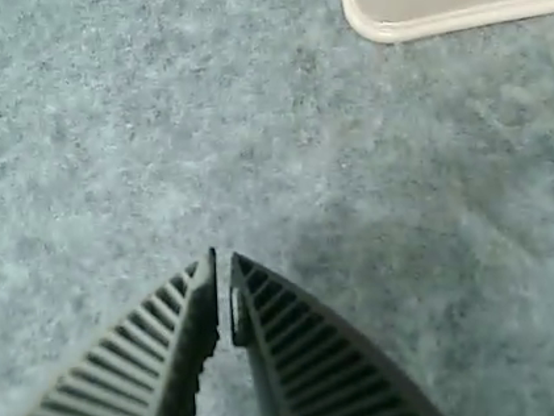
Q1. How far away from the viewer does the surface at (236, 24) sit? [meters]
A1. about 0.224 m

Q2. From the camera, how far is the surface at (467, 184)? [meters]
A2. about 0.184 m

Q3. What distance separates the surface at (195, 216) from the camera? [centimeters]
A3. about 19.6 cm

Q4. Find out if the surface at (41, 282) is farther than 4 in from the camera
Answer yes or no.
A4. yes

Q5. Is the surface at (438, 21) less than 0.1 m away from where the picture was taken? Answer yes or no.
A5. no

